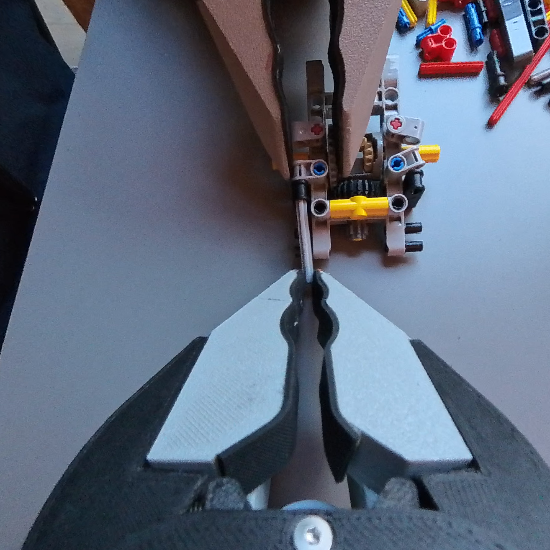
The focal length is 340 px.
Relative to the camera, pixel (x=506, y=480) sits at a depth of 5 cm.
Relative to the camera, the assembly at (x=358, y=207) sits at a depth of 14 cm.
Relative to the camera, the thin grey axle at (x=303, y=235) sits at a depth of 15 cm.
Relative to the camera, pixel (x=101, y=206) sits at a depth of 18 cm.
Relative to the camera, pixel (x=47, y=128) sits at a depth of 22 cm.
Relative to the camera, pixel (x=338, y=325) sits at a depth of 10 cm.
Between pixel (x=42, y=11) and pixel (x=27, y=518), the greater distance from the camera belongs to pixel (x=42, y=11).
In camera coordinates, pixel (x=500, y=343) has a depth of 13 cm.
